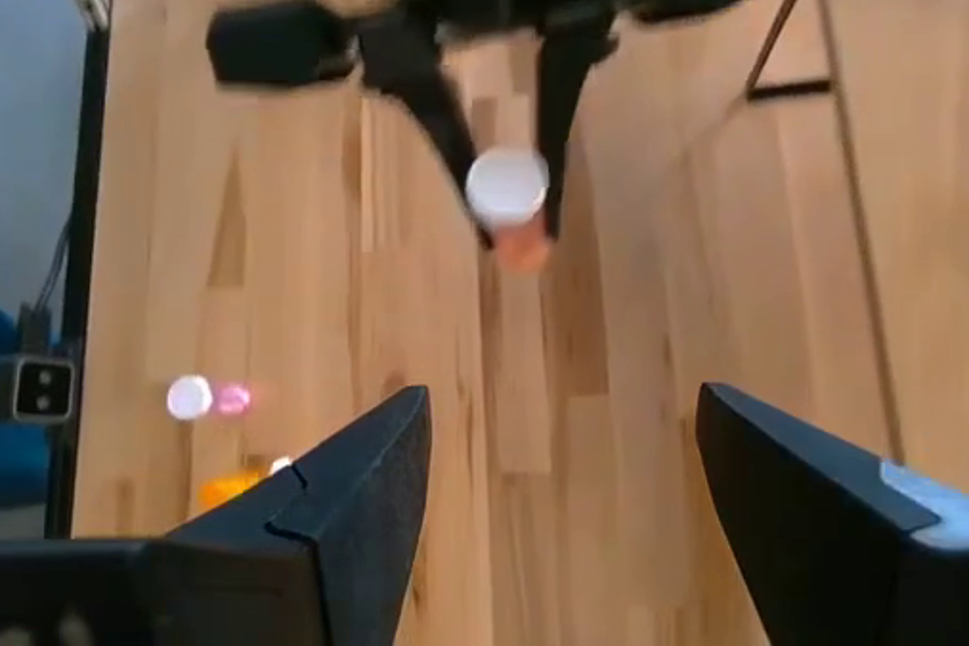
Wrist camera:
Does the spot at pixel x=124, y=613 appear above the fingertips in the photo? No
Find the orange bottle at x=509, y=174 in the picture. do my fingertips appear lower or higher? Lower
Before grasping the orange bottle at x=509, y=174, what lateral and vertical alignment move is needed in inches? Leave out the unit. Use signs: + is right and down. -0.5, -0.9
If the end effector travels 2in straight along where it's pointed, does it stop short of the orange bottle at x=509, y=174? Yes
